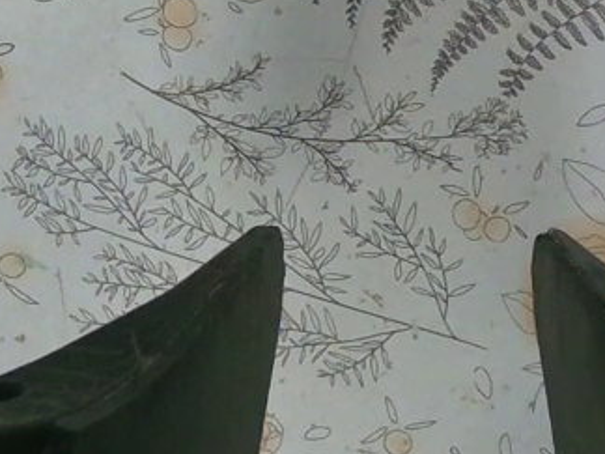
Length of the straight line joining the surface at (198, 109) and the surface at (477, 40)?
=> 8.6 cm or so.
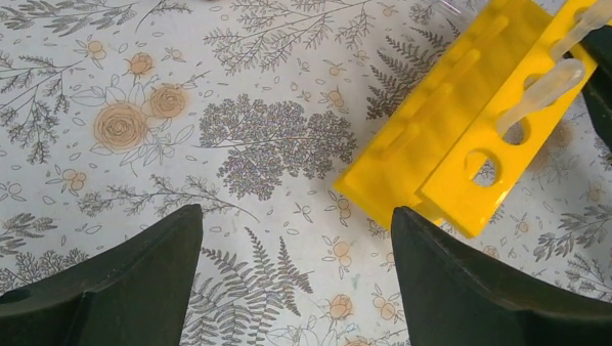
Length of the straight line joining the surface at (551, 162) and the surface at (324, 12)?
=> 25.9 cm or so.
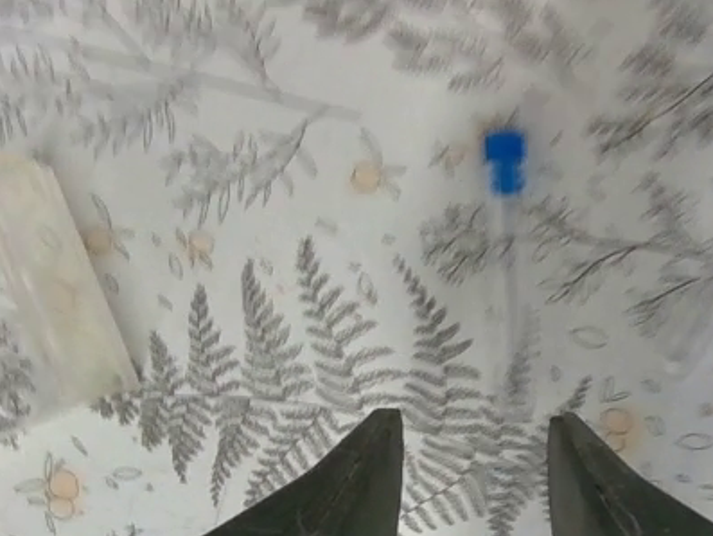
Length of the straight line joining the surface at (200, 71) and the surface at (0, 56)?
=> 6.5 cm or so.
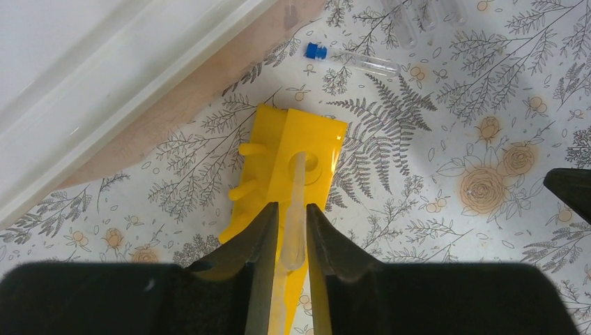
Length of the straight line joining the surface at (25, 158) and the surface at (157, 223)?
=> 16.9 cm or so.
